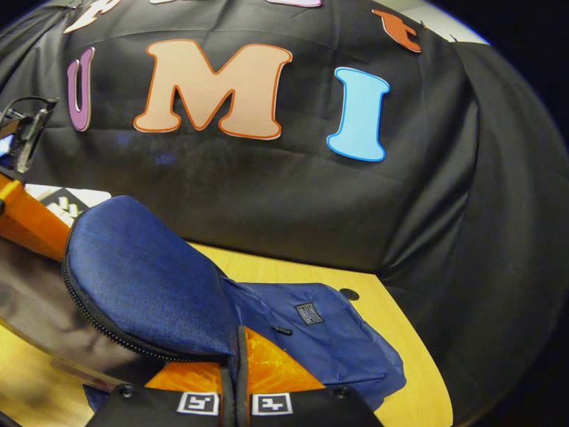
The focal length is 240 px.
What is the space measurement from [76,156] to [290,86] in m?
0.68

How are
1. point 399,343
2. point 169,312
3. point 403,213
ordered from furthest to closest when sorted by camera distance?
point 403,213, point 399,343, point 169,312

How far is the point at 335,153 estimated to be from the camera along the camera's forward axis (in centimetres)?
56.3

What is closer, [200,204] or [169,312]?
[169,312]

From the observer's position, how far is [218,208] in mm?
589

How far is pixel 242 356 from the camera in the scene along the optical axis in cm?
9.3

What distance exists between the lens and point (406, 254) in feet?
2.23

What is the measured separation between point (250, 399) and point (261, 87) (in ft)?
1.98

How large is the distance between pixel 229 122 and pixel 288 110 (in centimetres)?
15.0

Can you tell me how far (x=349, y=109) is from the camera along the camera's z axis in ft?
1.72

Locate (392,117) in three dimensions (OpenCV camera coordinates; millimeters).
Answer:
(311, -302, 537)

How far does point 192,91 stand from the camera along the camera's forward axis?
0.47 m

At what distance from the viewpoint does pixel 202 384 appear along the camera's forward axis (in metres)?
0.06

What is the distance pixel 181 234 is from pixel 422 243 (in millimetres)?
768

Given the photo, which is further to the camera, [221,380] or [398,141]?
[398,141]

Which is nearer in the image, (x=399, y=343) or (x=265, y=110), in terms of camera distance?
(x=399, y=343)

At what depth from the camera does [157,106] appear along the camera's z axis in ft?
1.55

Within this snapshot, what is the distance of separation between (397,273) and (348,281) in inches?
9.43

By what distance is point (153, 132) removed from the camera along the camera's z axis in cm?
50.0

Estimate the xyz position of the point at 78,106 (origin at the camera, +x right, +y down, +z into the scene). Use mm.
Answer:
(-561, -383, 390)

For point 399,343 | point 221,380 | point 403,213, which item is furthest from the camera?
point 403,213

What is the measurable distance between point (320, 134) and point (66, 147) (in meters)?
0.76

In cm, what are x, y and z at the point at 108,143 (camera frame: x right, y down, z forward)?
(-49.3, -25.0, 49.5)
